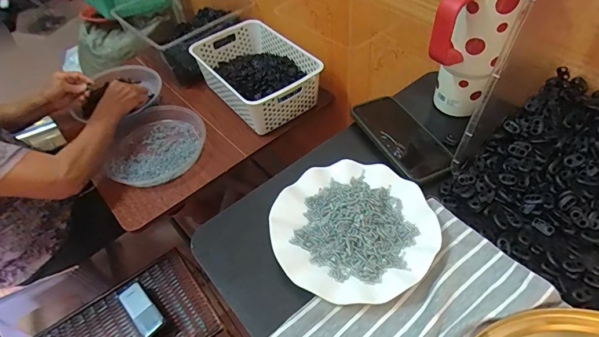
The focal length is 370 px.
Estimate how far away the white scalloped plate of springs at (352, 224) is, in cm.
43.6
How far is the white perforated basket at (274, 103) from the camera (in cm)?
91.9
